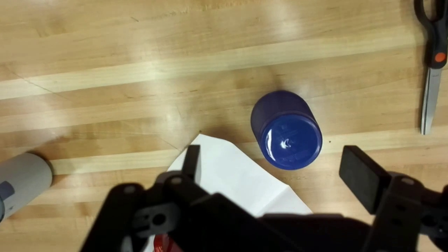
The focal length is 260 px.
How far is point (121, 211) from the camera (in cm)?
9.2
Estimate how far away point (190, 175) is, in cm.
12.3
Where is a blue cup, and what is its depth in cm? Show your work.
Location: (290, 139)
Endpoints: (257, 143), (314, 117)
Size in pixels = sqrt((314 - 257)^2 + (143 - 117)^2) = 63 px
Actual size: about 5.9 cm
Distance from the camera = focal length * actual size / size in pixels = 260 * 5.9 / 63 = 24.3 cm
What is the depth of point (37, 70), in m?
0.370
